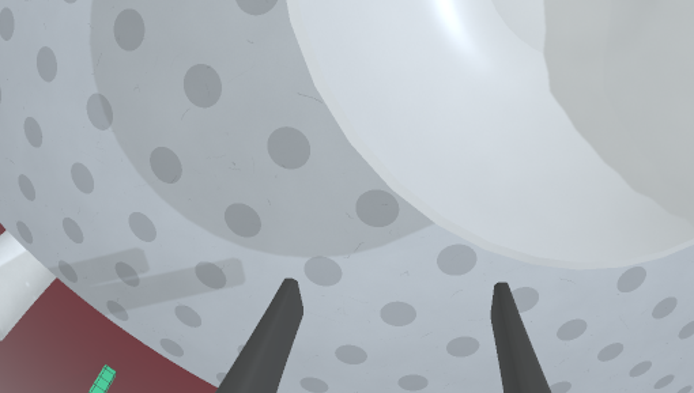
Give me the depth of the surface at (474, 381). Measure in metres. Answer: 0.243 metres
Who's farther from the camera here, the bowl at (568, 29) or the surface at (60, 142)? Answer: The surface at (60, 142)
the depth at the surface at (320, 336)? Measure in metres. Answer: 0.236 metres
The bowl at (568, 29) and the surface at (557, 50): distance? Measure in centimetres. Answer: 1.0 centimetres
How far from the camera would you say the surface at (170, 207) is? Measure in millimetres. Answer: 205 millimetres
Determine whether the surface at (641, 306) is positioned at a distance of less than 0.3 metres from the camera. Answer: Yep
